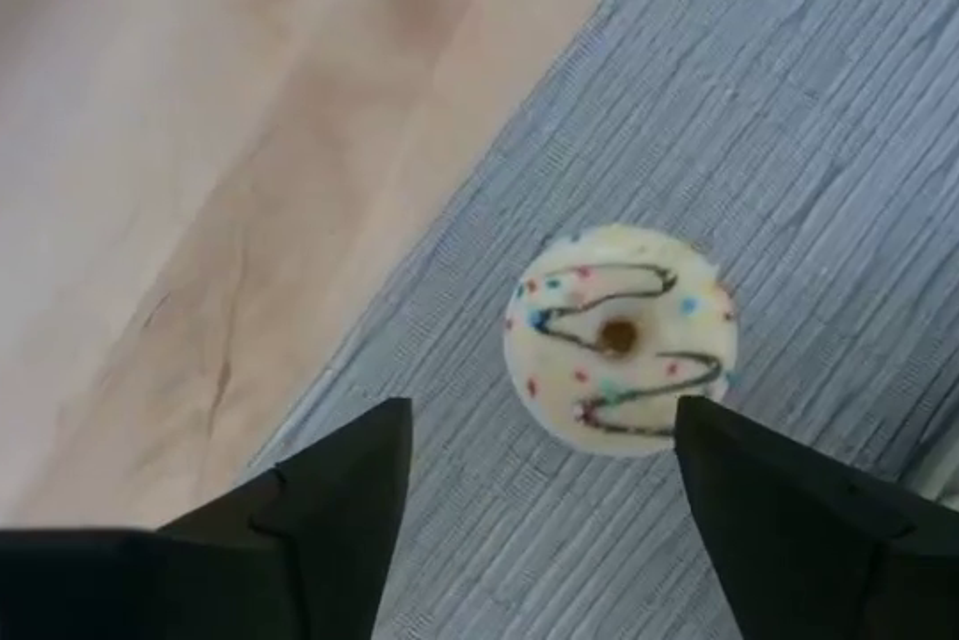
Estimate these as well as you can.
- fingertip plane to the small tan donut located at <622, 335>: 1.9 cm.
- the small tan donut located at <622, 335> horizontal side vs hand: Right.
